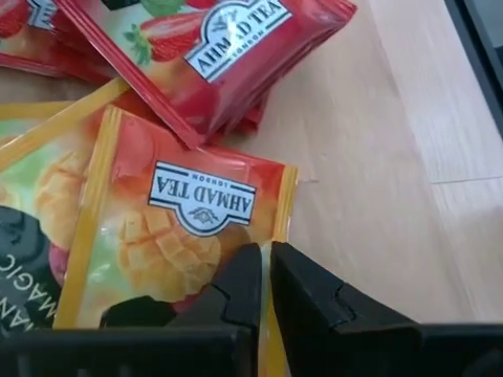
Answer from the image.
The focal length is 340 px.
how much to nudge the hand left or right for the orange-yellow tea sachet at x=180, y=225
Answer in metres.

Left: 0.023 m

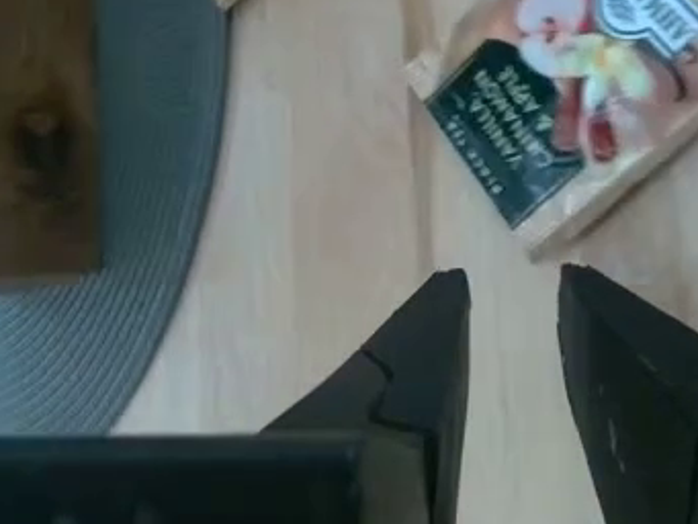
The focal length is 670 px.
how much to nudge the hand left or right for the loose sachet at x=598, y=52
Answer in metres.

Right: 0.025 m

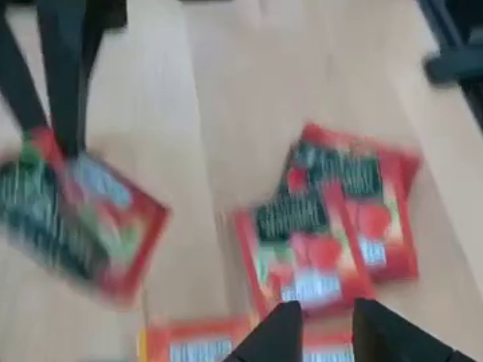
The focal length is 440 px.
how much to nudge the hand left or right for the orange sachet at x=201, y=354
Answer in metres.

Left: 0.053 m

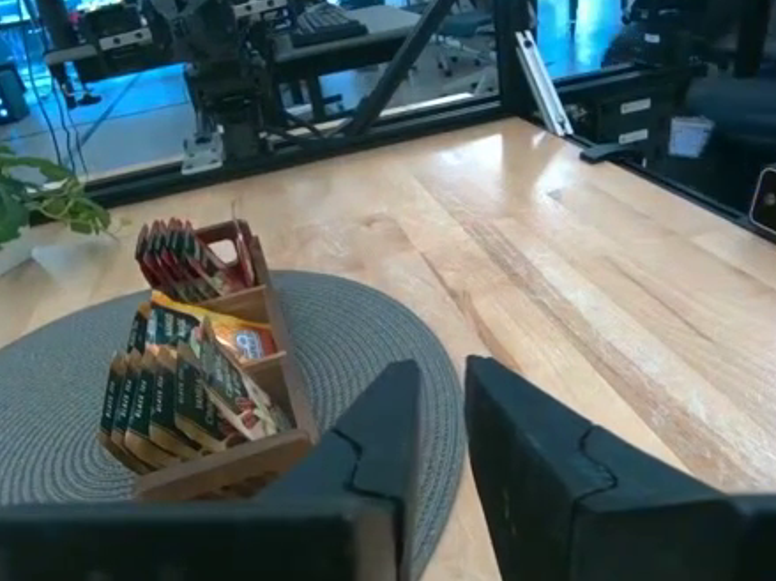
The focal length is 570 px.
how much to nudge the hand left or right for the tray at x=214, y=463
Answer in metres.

Left: 0.078 m

